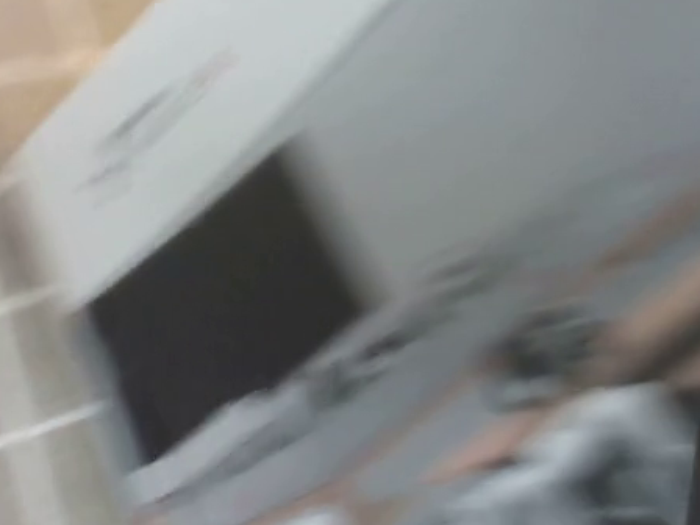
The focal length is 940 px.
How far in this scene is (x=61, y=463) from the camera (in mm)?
323

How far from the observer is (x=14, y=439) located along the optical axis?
1.060ft

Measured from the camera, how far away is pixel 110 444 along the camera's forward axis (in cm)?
32.9

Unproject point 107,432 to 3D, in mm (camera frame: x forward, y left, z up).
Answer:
(330, 83, -58)

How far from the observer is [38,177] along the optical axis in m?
0.34

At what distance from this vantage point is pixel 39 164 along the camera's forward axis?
34.1 cm

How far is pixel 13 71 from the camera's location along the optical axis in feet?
1.26

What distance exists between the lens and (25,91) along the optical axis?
38.1 cm

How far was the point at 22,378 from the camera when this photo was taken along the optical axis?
1.089 feet

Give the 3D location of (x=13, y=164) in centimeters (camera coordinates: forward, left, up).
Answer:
(36.6, 12.7, 3.7)

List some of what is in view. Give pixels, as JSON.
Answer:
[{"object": "blurred cover", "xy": [421, 58]}]
